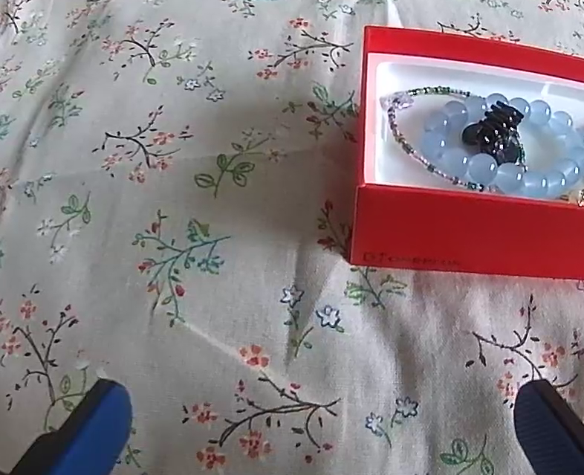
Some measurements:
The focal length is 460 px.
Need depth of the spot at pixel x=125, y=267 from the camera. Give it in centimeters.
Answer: 19.9 centimeters
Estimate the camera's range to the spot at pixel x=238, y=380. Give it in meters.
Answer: 0.169 meters
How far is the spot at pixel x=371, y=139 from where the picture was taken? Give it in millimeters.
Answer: 172 millimeters
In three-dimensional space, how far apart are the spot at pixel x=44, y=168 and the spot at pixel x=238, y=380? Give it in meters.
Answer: 0.172 meters
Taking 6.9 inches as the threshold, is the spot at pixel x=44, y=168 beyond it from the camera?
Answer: Yes
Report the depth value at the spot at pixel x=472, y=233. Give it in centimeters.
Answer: 16.1 centimeters
